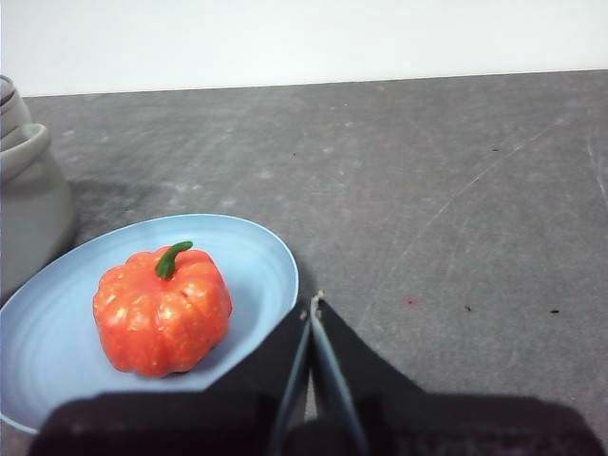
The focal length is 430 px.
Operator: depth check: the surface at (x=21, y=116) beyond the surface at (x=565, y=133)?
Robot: No
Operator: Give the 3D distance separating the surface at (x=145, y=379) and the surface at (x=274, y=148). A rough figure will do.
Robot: About 0.33 m
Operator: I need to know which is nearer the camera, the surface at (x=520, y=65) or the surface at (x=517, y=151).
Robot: The surface at (x=517, y=151)
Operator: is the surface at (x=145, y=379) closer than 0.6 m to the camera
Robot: Yes
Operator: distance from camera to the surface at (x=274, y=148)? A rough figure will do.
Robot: About 0.53 m
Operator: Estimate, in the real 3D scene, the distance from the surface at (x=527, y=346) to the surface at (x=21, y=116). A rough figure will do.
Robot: About 0.38 m
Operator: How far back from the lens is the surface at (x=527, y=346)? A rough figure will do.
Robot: About 0.25 m
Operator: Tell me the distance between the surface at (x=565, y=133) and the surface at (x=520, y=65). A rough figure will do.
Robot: About 0.25 m
